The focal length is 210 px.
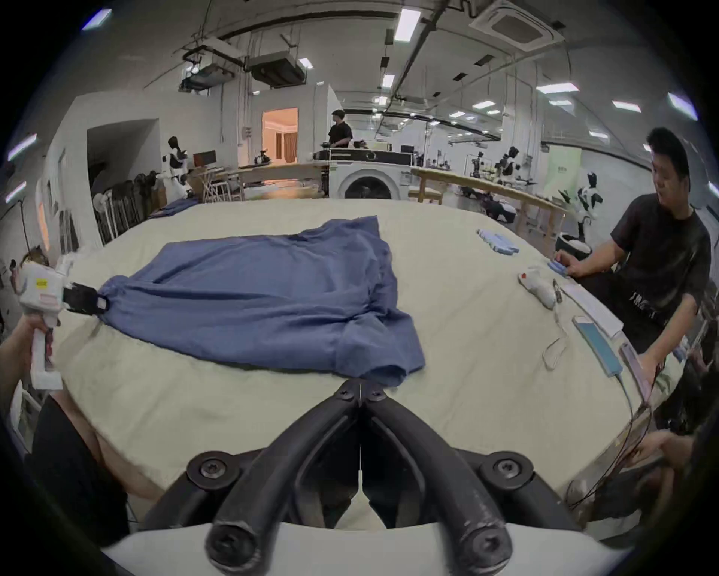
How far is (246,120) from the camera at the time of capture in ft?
14.026

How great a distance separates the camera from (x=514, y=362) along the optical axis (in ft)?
0.768

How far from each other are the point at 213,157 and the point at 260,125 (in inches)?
68.96

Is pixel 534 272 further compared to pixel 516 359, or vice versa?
pixel 534 272

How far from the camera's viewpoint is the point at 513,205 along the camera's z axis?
350.6 centimetres

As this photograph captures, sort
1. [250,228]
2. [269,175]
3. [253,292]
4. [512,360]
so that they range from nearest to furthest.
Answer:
1. [512,360]
2. [253,292]
3. [250,228]
4. [269,175]

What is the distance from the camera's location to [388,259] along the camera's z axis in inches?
15.65

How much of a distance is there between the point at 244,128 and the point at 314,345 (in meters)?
6.943

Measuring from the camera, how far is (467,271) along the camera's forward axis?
1.439 ft

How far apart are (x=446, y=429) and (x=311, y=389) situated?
0.144m

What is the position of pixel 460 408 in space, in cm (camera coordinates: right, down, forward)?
(10.8, 12.7, 18.7)

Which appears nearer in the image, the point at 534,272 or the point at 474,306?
the point at 474,306

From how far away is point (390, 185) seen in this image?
1.424 meters

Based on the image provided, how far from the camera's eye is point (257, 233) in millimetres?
558

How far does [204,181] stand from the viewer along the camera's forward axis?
3.379 metres

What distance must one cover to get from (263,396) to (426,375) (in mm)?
179

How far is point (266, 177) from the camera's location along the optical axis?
1.449 metres

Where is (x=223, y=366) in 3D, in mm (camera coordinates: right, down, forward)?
(-159, 91, 205)

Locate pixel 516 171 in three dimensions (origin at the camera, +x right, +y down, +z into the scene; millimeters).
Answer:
(2948, -2176, 2883)

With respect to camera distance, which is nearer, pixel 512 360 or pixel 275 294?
pixel 512 360

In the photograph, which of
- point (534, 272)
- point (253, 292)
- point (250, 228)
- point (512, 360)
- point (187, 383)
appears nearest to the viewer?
point (187, 383)

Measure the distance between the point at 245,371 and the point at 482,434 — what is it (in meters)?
0.262

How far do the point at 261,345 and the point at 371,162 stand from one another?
1.454 metres
